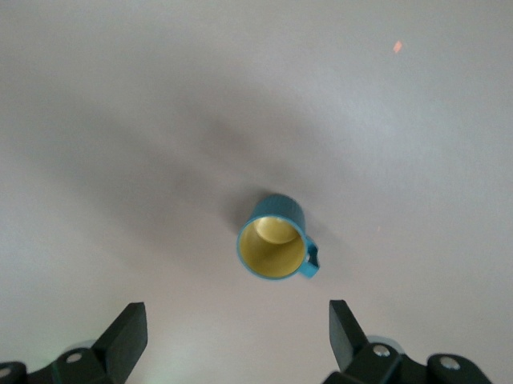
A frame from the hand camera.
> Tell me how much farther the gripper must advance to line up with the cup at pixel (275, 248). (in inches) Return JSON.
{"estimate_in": 10}
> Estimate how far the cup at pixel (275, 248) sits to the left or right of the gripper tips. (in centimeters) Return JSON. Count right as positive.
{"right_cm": 4}
